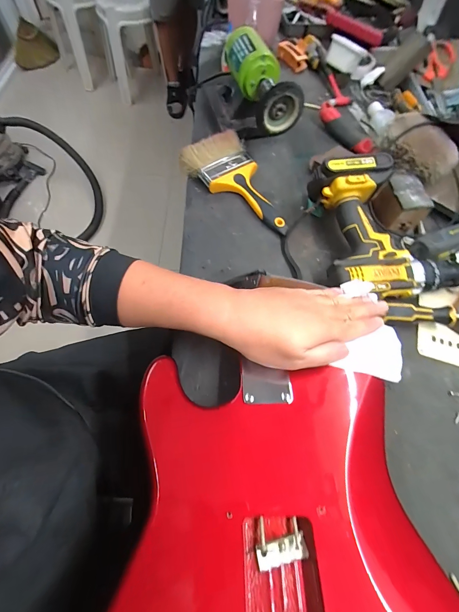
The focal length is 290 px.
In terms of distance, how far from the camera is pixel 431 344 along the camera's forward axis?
0.397 metres

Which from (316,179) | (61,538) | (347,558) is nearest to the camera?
(347,558)

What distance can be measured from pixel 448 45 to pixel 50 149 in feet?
5.526

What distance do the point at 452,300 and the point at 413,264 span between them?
10.9cm

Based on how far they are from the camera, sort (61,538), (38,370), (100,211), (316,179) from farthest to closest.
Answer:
(100,211)
(38,370)
(316,179)
(61,538)

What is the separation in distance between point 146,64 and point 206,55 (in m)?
1.929

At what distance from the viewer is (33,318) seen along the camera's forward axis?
33.0cm

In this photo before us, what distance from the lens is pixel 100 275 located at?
0.319 metres

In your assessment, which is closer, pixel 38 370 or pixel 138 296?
pixel 138 296

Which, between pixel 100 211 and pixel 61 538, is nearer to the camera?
pixel 61 538

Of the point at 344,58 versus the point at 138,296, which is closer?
the point at 138,296

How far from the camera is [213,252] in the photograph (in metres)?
0.449

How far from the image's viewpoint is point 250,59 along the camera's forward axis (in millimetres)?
483

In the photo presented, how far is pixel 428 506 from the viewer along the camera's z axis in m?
0.308

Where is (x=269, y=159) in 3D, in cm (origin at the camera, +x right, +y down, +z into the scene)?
(7.6, -28.0, 56.0)

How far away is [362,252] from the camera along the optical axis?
40.1cm

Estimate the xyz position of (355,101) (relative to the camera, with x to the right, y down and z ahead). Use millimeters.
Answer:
(276, -448, 644)

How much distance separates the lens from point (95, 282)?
0.321 metres

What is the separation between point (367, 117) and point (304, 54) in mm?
234

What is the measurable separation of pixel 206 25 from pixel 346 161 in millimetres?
671

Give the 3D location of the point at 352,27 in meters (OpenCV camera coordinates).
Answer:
(0.303, -0.685, 0.722)

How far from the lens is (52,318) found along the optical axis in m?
0.337
